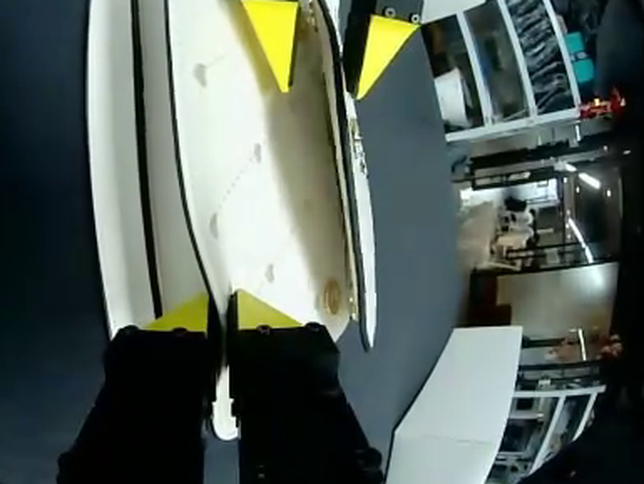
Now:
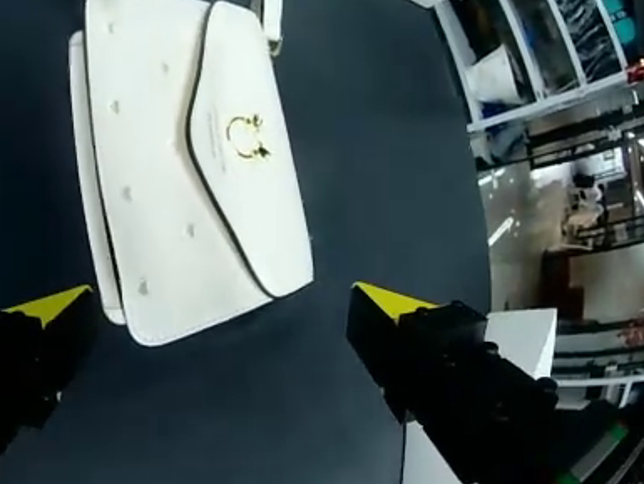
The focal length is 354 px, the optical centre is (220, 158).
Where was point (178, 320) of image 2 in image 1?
hidden
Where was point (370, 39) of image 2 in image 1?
hidden
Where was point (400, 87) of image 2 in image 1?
[402, 98]
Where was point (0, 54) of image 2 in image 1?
out of view
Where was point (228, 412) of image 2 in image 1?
hidden
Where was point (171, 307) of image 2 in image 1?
hidden
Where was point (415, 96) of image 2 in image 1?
[412, 108]
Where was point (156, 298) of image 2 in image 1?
hidden
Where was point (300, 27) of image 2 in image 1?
hidden
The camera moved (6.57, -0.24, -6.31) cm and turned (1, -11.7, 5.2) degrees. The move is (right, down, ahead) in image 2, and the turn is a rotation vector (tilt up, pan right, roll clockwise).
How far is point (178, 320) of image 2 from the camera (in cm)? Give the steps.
Match in image 1: hidden, so can't triangulate
Estimated depth: about 16.4 cm
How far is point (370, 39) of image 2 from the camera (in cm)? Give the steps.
Match in image 1: hidden, so can't triangulate
Estimated depth: about 40.3 cm
